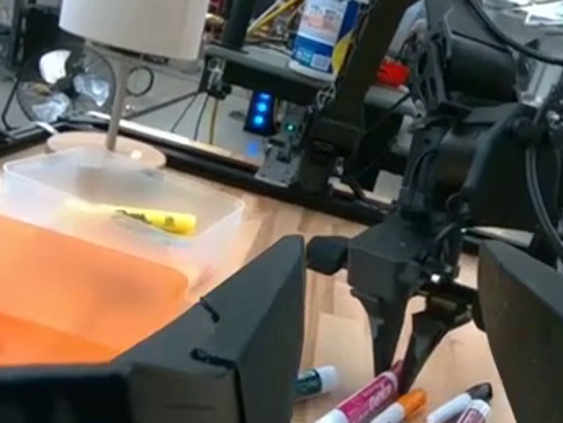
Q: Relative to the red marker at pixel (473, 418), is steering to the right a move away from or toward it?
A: toward
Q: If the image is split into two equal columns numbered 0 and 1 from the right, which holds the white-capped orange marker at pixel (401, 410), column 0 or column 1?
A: column 0
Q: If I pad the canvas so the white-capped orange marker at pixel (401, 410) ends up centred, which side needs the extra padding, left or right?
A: right
